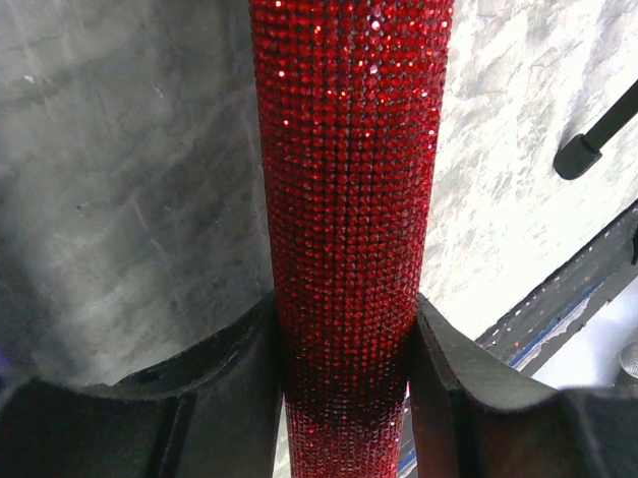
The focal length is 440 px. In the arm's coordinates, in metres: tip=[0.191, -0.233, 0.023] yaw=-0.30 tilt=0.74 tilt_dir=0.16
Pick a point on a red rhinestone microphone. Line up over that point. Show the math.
Red rhinestone microphone: pixel (351, 173)
Spot straight below the gripper: (324, 275)
Error right in the picture ≈ -0.021 m (measured in the arm's xy plane; from this camera angle, the point appears right of the landing spot)
Error up in the picture ≈ 0.062 m
Picture right, in the arm's axes = (cos(yaw), sin(yaw)) = (cos(-0.30), sin(-0.30)) = (0.955, -0.296)
Picture up, in the arm's axes = (-sin(yaw), cos(yaw)) = (0.296, 0.955)
Move = error right × picture right + error up × picture up = -0.021 × (0.955, -0.296) + 0.062 × (0.296, 0.955) = (-0.002, 0.065) m
Target = tip + move = (0.191, -0.233) + (-0.002, 0.065) = (0.189, -0.168) m
Distance to move = √((-0.002)² + 0.065²) = 0.065 m
Lined up already (within 0.02 m)? 0.065 ≥ 0.02, so no
